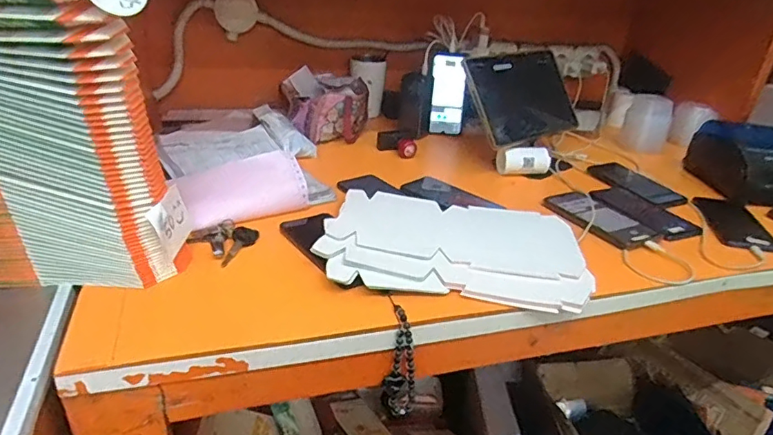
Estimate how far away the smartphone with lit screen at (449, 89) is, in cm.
111.9
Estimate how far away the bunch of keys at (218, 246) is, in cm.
65.5
